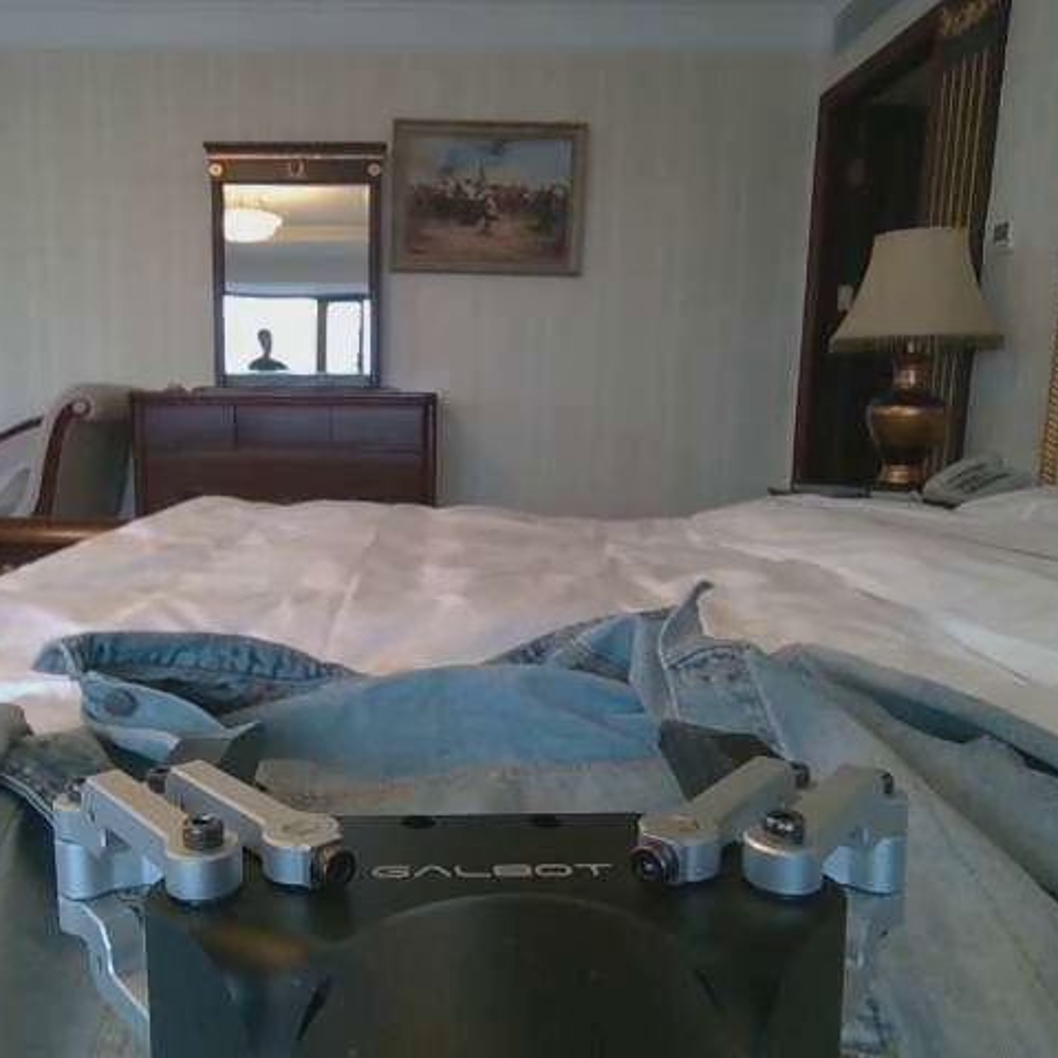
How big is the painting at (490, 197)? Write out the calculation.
Actual span ≈ 78.1 cm
Endpoints: (395, 195), (582, 199)
Span in the image = √((582 − 395)² + (199 − 195)²) = 187 px
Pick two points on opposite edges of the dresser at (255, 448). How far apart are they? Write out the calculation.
Actual span ≈ 114.8 cm
Endpoints: (134, 453), (436, 441)
Span in the image = √((436 − 134)² + (453 − 441)²) = 302 px
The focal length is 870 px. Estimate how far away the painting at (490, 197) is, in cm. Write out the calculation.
Depth = focal length × actual span / span in the image = 870 × 78.1 / 187 = 363.4 cm
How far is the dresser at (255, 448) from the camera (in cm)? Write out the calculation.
Depth = focal length × actual span / span in the image = 870 × 114.8 / 302 = 330.7 cm
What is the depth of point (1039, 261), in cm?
227.1
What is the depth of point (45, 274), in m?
3.668
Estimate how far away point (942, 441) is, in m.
2.563
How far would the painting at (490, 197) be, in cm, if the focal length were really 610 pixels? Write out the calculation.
Depth = focal length × actual span / span in the image = 610 × 78.1 / 187 = 254.8 cm
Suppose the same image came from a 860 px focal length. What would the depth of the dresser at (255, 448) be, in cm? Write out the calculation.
Depth = focal length × actual span / span in the image = 860 × 114.8 / 302 = 326.9 cm
